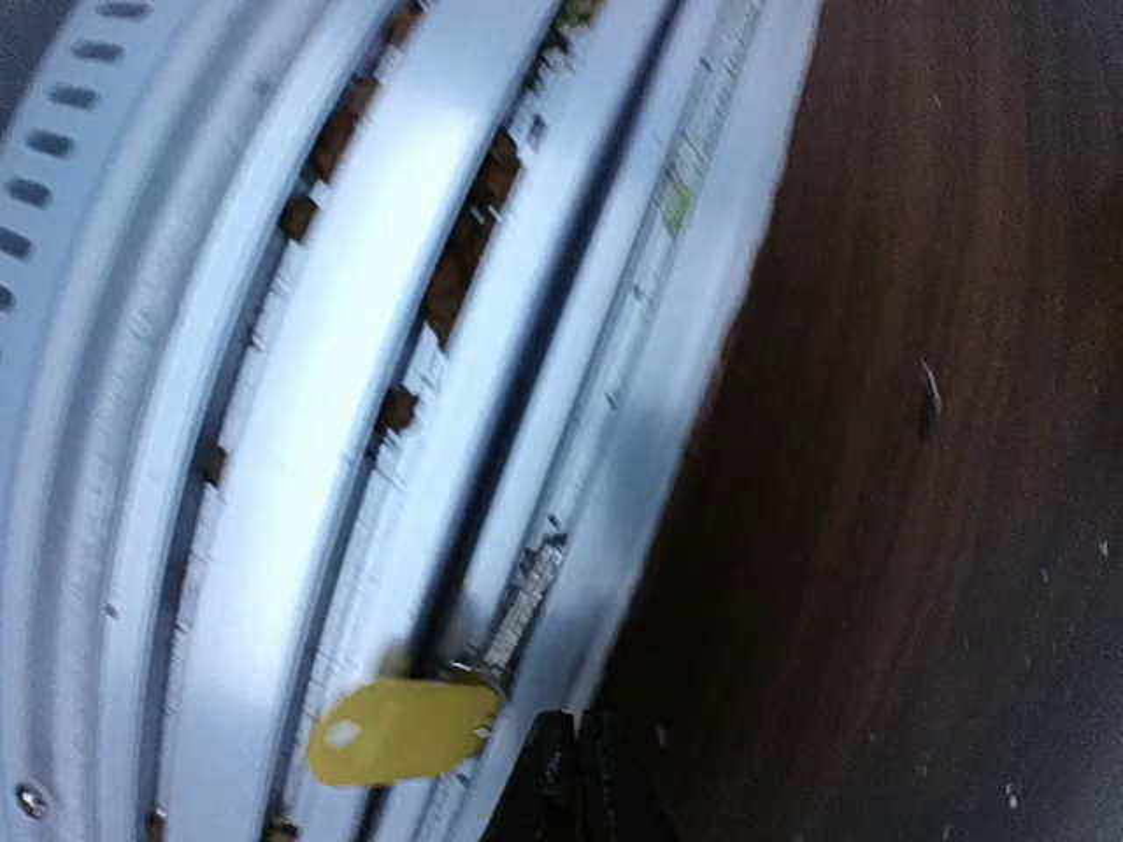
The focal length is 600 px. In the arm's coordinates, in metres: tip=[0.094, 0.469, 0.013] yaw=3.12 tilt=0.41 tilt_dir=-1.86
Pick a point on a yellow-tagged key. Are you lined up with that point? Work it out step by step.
Yellow-tagged key: at (399, 728)
Going straight down, the gripper lands at: (579, 735)
Error right in the picture ≈ -0.031 m
Error up in the picture ≈ 0.002 m
Picture right, in the arm's axes = (cos(yaw), sin(yaw)) = (cos(3.12), sin(3.12)) = (-1.000, 0.022)
Picture up, in the arm's axes = (-sin(yaw), cos(yaw)) = (-0.022, -1.000)
Move = error right × picture right + error up × picture up = -0.031 × (-1.000, 0.022) + 0.002 × (-0.022, -1.000) = (0.031, -0.003) m
New position = tip + move = (0.094, 0.469) + (0.031, -0.003) = (0.125, 0.466) m
Distance to move = √(0.031² + (-0.003)²) = 0.031 m
Lined up (within 0.02 m)? 0.031 ≥ 0.02, so no
